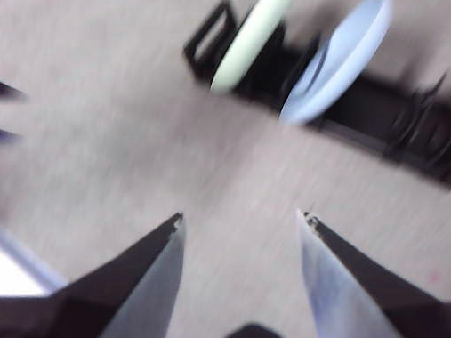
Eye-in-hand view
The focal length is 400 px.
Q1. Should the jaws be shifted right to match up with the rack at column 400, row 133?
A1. yes

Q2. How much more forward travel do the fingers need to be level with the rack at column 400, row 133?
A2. Roughly 38.4 centimetres.

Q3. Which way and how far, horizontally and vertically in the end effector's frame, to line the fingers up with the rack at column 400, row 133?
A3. Right by 20.2 centimetres, then down by 10.5 centimetres.

